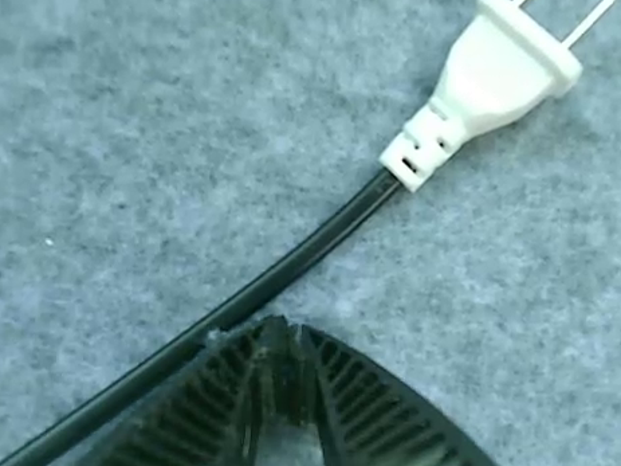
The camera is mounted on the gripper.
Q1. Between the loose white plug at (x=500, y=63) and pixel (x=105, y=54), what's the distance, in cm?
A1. approx. 8.2 cm

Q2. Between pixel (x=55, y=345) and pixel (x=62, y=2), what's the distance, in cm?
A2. approx. 7.2 cm

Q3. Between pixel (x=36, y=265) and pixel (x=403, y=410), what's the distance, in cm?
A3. approx. 8.1 cm

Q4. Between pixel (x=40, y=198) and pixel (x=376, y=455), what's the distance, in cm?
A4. approx. 8.7 cm

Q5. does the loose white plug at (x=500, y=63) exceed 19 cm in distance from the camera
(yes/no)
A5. no

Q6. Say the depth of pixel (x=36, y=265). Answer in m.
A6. approx. 0.128 m

